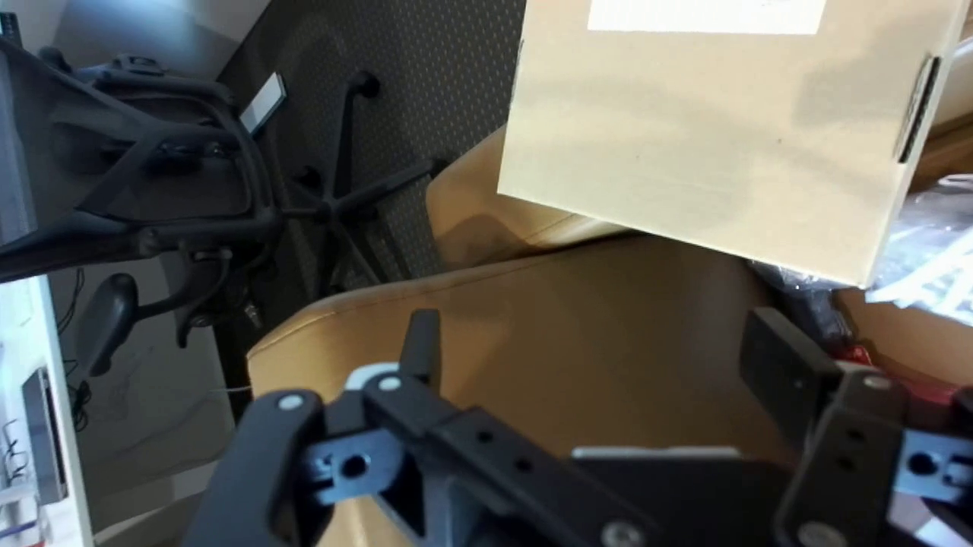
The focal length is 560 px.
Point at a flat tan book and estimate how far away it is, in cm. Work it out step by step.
Location: (706, 143)
Edges: (520, 43), (922, 146)
Apparent size = sqrt((922 - 520)**2 + (146 - 43)**2) = 415 px
True size ~ 23.0 cm
Depth = focal length * true size / apparent size = 560 * 23.0 / 415 = 31.0 cm
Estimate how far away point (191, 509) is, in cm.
174.2
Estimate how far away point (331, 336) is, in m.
0.34
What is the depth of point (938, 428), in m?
0.11
